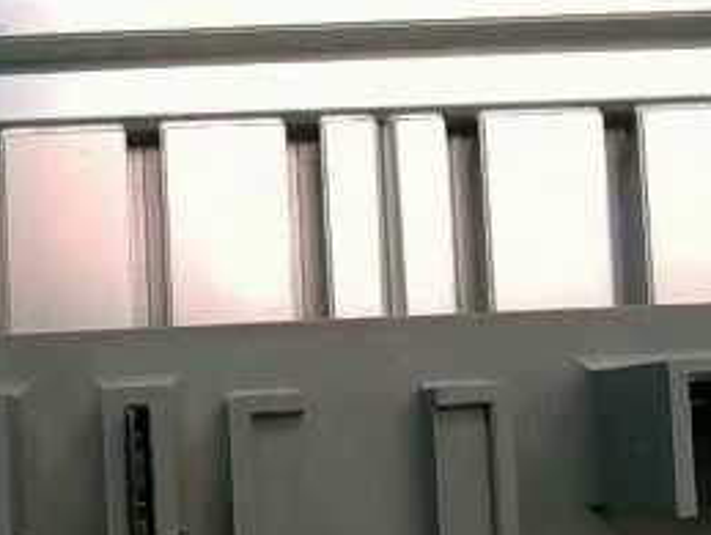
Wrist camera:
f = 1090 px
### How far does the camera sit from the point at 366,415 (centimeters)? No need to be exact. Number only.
26

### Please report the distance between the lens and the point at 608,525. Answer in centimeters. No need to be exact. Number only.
27

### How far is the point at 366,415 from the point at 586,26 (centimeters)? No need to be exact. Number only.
11

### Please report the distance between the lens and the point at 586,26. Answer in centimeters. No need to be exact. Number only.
30

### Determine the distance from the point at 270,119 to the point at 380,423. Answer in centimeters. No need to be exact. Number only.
8

